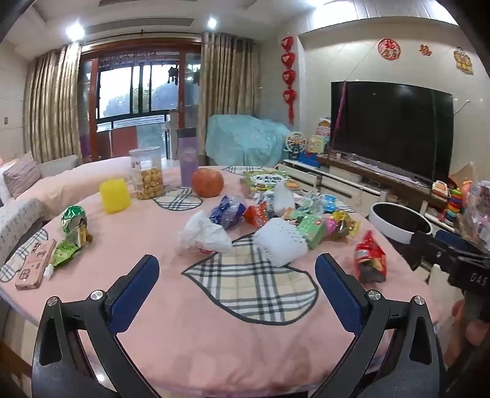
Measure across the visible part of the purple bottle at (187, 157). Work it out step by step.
True size ≈ 6.4 cm
Edges: (178, 158), (198, 156)
Size in pixels = sqrt((198 - 178)^2 + (158 - 156)^2) = 20 px
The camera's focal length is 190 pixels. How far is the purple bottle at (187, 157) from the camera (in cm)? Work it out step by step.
Distance = focal length * true size / size in pixels = 190 * 6.4 / 20 = 60.8 cm
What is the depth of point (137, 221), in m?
0.384
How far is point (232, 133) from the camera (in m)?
2.127
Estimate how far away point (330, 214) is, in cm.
42.7
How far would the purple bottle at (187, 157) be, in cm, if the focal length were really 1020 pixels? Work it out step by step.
Distance = focal length * true size / size in pixels = 1020 * 6.4 / 20 = 326.4 cm
